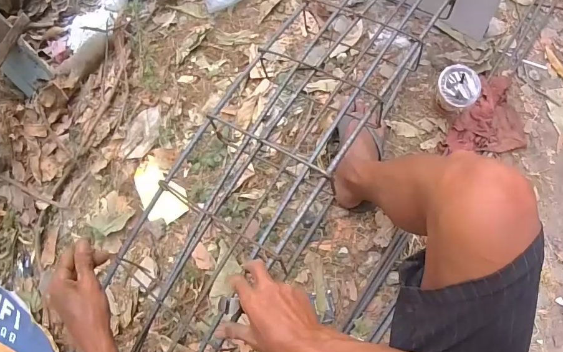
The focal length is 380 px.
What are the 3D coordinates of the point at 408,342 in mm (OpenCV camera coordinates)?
(142, 192, 395)

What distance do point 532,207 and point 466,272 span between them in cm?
9.1

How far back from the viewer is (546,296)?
0.644m

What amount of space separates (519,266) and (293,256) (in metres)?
0.527

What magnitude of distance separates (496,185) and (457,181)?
0.040 meters

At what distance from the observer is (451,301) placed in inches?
13.25

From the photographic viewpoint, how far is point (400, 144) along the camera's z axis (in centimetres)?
82.2

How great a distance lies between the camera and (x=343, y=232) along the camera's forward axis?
779mm

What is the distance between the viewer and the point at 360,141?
748 millimetres

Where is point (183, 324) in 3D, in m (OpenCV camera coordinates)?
(-0.219, 0.305, 0.756)

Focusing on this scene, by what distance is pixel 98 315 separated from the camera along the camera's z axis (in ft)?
1.231

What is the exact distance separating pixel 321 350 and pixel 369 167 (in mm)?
333

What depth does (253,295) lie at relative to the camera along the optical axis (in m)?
0.455

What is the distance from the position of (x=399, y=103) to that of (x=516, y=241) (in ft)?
1.936

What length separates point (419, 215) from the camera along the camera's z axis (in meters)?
0.431

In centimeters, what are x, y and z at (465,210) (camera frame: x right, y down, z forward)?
(16.9, 3.0, 32.2)

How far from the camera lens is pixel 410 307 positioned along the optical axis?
0.386 m

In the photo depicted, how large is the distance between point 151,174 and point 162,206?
0.085 meters
